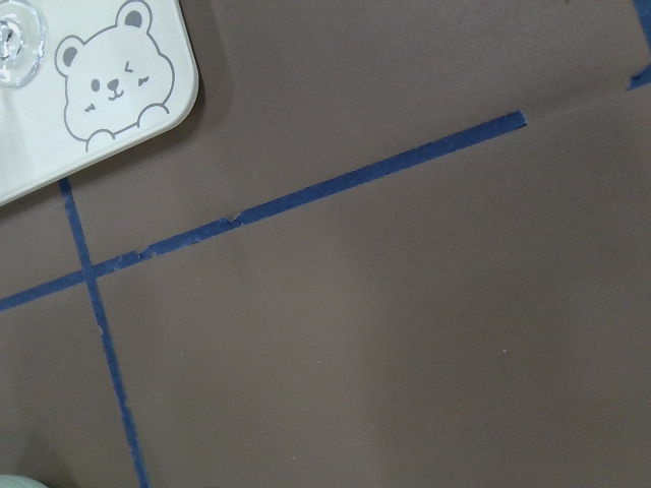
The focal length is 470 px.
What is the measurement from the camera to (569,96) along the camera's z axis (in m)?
0.26

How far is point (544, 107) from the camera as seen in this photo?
0.26 metres

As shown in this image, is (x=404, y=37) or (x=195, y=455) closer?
(x=404, y=37)

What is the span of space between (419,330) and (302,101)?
6.46 inches

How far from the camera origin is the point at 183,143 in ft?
1.10

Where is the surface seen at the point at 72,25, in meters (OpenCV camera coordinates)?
(-0.195, -0.167, 0.360)

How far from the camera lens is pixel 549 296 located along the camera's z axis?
10.43 inches

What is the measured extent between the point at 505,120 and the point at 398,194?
0.07 m

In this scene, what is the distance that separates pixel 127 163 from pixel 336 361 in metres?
0.21

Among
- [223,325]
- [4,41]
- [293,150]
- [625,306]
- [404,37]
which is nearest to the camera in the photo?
[625,306]

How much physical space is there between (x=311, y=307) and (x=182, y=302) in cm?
9.9

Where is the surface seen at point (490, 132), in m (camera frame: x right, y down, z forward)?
(0.095, -0.063, 0.271)

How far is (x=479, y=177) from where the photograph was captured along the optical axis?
0.27 m

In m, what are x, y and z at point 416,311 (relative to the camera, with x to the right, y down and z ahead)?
(0.055, 0.042, 0.288)

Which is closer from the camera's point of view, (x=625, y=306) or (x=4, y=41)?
(x=625, y=306)

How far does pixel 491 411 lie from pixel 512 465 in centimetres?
3.3

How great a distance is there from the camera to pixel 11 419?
1.294ft

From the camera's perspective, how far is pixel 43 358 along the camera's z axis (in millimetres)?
382

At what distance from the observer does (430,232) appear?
28.4 centimetres

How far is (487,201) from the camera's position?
0.896 ft

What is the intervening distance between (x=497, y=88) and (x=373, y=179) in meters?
0.09

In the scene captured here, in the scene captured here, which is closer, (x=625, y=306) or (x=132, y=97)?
(x=625, y=306)

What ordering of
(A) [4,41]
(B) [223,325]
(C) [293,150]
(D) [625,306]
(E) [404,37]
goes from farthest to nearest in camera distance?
(A) [4,41] > (B) [223,325] > (C) [293,150] > (E) [404,37] > (D) [625,306]
